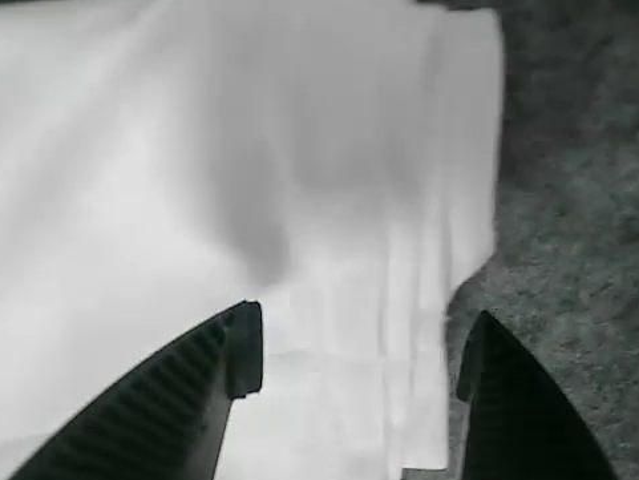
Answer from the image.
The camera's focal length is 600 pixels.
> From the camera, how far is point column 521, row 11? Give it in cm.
11.6cm
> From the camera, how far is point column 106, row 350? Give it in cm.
15.2cm
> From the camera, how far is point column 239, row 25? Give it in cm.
11.5cm
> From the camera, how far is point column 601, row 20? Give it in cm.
11.8cm
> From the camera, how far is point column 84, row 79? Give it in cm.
11.7cm
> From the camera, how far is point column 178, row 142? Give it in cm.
12.2cm
